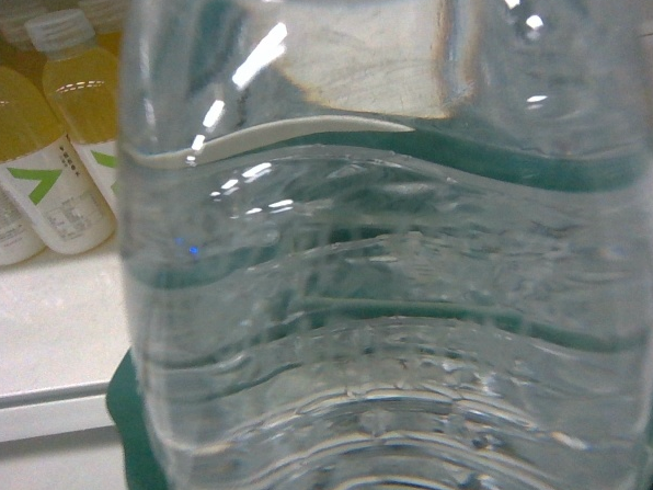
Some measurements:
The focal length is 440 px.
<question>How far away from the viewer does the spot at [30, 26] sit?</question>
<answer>about 30.8 centimetres</answer>
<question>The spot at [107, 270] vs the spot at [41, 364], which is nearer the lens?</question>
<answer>the spot at [41, 364]</answer>
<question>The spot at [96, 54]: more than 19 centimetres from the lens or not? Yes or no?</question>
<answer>yes</answer>
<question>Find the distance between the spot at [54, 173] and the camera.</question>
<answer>about 35.9 centimetres</answer>
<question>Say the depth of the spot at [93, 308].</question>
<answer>about 35.0 centimetres</answer>
